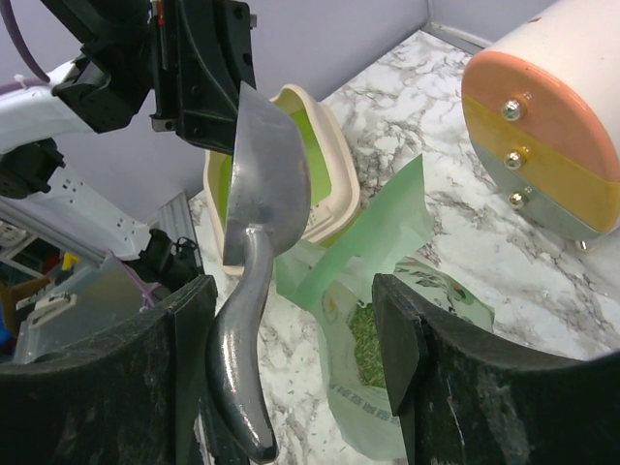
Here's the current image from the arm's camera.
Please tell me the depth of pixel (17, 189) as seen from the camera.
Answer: About 512 mm.
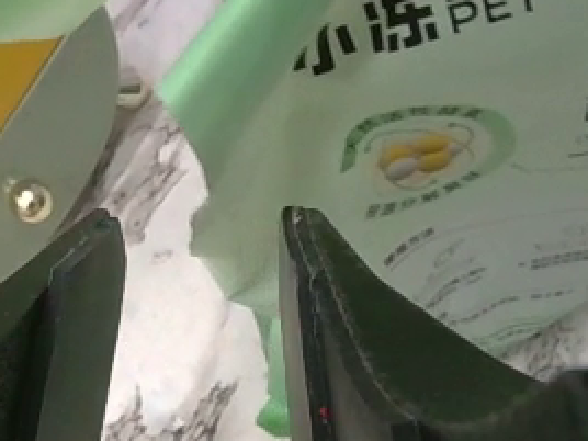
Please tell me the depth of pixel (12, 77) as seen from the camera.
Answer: About 404 mm.
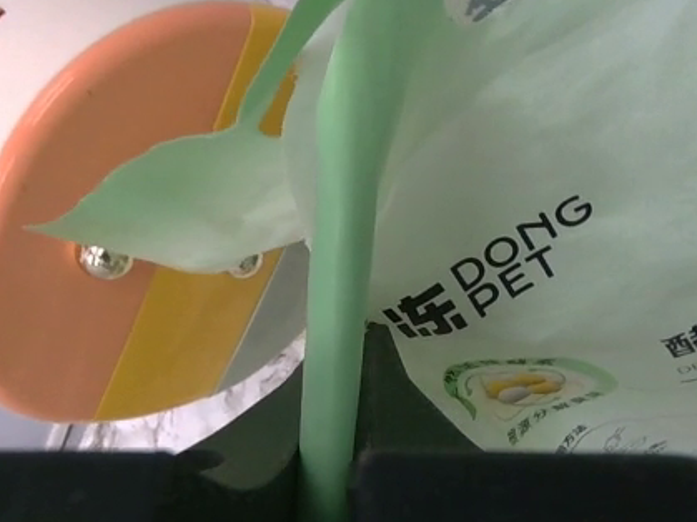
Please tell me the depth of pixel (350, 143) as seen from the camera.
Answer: About 87 mm.
